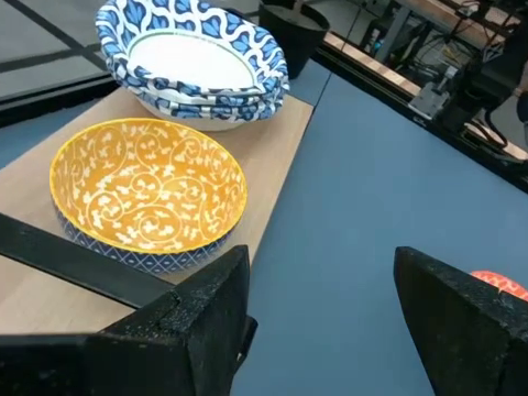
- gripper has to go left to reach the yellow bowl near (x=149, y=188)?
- Yes.
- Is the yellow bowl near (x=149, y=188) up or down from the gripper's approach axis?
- Go down.
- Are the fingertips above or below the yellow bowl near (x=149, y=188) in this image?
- The fingertips appear below the yellow bowl near (x=149, y=188) in the image.
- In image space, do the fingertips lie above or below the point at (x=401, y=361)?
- In the picture, the fingertips are above the point at (x=401, y=361).
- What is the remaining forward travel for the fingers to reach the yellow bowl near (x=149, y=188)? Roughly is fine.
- Looks like 6in.
